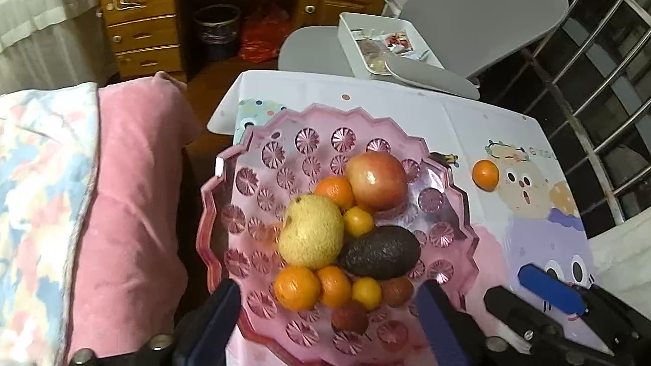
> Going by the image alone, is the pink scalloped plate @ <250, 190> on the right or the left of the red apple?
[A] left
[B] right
A
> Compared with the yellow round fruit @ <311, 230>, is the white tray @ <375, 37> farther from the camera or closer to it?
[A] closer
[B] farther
B
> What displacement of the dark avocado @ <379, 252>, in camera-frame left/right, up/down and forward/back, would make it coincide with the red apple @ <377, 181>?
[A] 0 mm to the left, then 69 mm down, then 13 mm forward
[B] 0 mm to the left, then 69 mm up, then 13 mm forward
B
